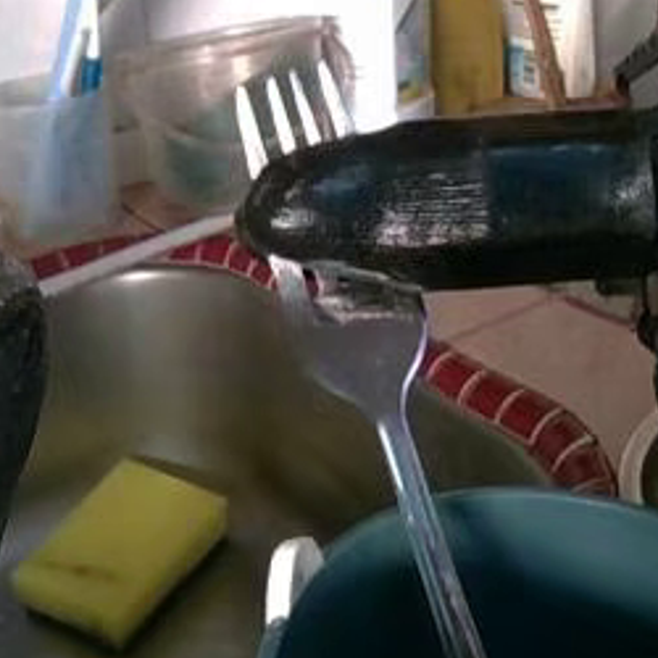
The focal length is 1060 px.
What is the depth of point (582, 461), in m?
0.36
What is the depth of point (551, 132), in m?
0.18
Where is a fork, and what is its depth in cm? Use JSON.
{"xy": [361, 327], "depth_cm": 18.8}
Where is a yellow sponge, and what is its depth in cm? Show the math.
Pixel: (146, 527)
Opposite edges: (58, 620), (183, 481)
Apparent size = √((183 - 58)² + (620 - 481)²) = 187 px
Physical size ≈ 9.3 cm
Depth = focal length × physical size / apparent size = 1060 × 9.3 / 187 = 52.7 cm
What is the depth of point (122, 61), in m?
0.55
